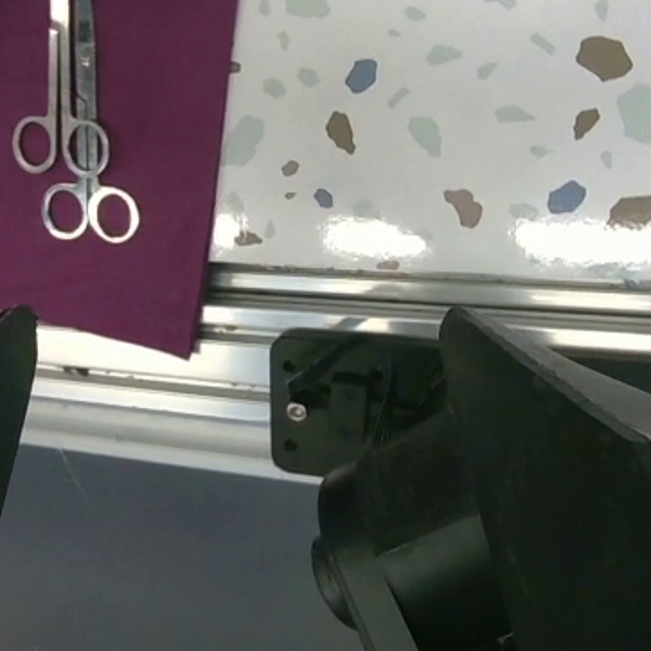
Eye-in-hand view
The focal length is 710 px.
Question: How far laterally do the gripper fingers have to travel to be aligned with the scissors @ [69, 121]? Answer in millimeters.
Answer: Left 85 mm

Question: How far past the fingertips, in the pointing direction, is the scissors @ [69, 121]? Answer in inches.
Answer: 7.3 in

